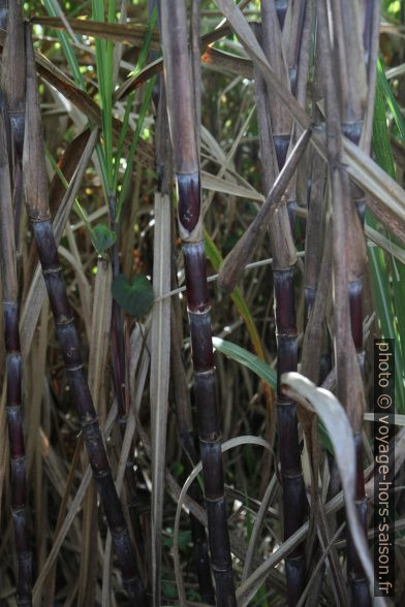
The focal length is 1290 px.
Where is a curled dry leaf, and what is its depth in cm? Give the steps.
Location: (339, 443)
Opposite edges: (298, 373), (372, 583)
Span in the image = sqrt((372 - 298)^2 + (583 - 373)^2) = 223 px
Physical span ≈ 29.3 cm
Depth = focal length * physical span / span in the image = 1290 * 29.3 / 223 = 169.5 cm
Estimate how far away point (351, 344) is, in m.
1.808
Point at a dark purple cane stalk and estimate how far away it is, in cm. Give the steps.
Location: (283, 297)
Opposite edges: (267, 0), (296, 603)
Span in the image = sqrt((296 - 267)^2 + (603 - 0)^2) = 604 px
Physical span ≈ 98.2 cm
Depth = focal length * physical span / span in the image = 1290 * 98.2 / 604 = 209.7 cm
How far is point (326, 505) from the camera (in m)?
2.174
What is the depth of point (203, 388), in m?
2.071
